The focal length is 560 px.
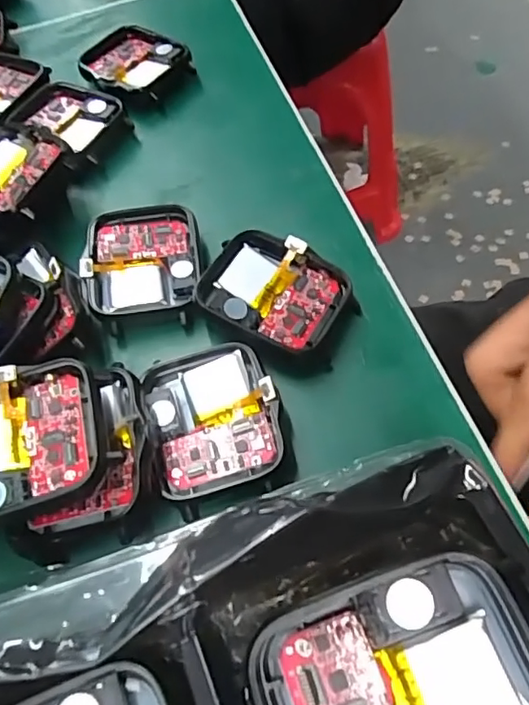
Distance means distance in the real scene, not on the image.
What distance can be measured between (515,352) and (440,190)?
1032 millimetres

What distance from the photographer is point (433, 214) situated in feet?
3.670

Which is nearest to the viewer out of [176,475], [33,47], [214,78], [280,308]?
[176,475]

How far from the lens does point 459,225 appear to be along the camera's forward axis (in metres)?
1.098

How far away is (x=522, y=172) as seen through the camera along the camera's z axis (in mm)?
1146

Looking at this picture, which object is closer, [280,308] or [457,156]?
[280,308]

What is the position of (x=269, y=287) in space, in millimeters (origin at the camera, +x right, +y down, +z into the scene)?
(2, -21, 178)

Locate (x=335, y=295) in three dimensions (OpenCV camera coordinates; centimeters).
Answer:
(2.3, -1.8, 17.7)

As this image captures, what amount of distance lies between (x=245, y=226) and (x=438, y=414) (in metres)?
0.096

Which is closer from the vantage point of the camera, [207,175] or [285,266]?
[285,266]

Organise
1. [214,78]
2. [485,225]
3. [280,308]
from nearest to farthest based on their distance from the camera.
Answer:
[280,308] → [214,78] → [485,225]

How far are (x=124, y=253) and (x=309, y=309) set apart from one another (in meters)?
0.066

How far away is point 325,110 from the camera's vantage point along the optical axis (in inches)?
47.90

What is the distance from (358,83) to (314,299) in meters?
0.811

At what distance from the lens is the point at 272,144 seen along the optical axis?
22.4 cm

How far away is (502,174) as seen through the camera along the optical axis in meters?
1.155

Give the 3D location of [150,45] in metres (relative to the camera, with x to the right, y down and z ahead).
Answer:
(-0.051, -0.136, 0.250)

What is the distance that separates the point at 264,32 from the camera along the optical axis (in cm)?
64.0

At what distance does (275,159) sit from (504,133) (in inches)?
47.23

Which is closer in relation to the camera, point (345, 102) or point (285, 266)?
point (285, 266)

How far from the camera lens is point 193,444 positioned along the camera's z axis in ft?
0.508

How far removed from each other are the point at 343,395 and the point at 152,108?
0.501 ft

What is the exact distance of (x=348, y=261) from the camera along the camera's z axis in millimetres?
191
